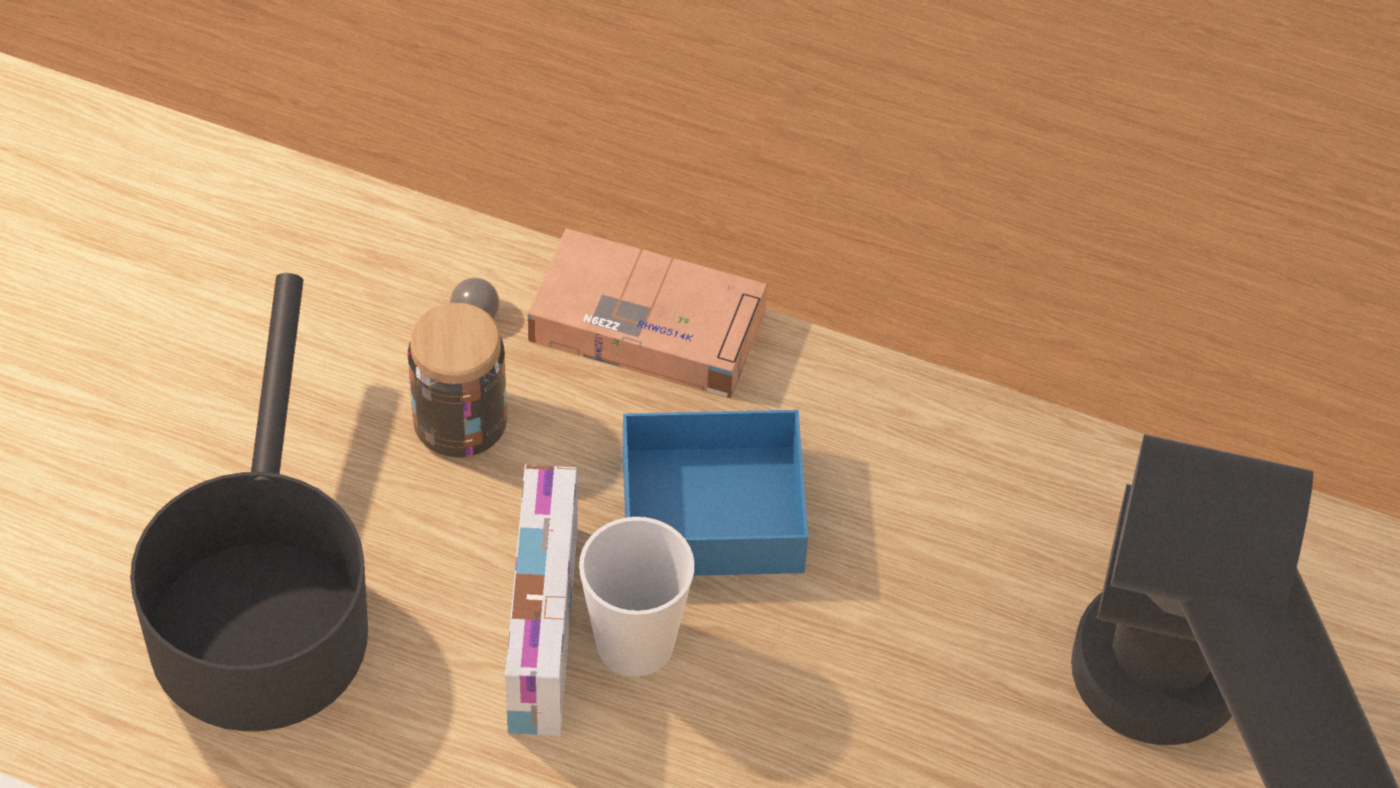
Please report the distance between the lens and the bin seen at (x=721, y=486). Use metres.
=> 2.55
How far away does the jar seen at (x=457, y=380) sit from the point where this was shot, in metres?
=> 2.48
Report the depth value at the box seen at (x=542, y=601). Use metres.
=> 2.39
